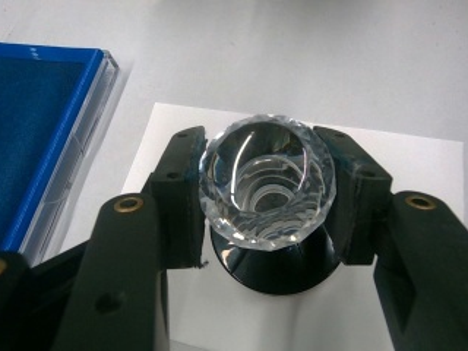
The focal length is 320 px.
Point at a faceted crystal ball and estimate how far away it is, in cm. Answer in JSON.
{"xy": [266, 174], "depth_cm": 8.7}
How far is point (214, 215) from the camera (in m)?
0.083
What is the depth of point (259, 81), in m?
0.165
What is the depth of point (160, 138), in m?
0.160
